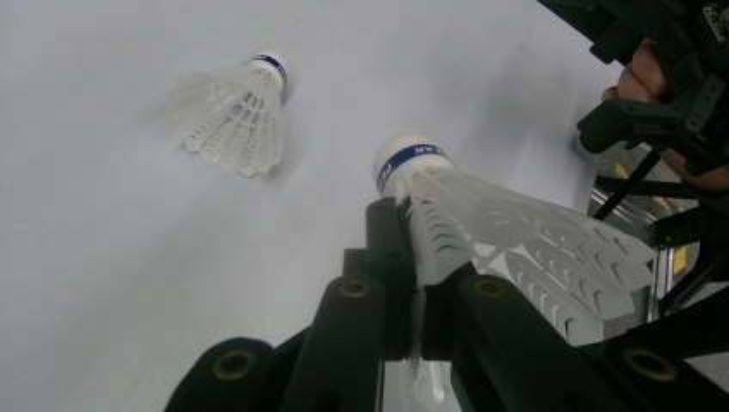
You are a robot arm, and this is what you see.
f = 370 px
Operator: How big is the depth gap between point <447, 66> and point <74, 119>? Reply in plain English.
Robot: The distance from the camera to point <447, 66> minus the distance to point <74, 119> comes out to 10.9 centimeters.
Operator: Is it point <662, 206> or point <210, 232> that's farther from the camera? Reply in plain English.
Robot: Of point <662, 206> and point <210, 232>, the more remote from the camera is point <662, 206>.
Operator: Given 40 centimeters, is point <207, 191> nearer the camera than that? True or false?
Robot: true
Operator: Compare point <238, 182> with point <475, 69>: which one is closer to the camera? Reply in plain English.
Robot: The nearer to the camera, of point <238, 182> and point <475, 69>, is point <238, 182>.
